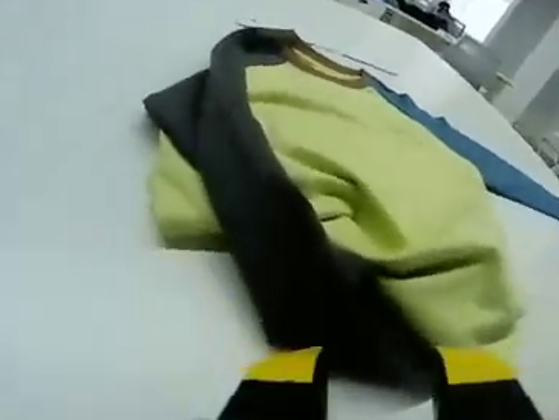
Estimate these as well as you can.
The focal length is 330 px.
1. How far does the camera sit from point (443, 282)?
about 14.8 cm
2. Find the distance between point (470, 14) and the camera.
about 413.7 cm
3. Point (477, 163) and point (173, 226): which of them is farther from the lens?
point (477, 163)
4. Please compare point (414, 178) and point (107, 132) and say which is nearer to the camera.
point (107, 132)
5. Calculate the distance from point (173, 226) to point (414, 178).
about 19.5 cm
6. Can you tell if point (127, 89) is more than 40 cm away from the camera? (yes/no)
no
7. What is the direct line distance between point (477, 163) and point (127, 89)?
about 39.8 cm
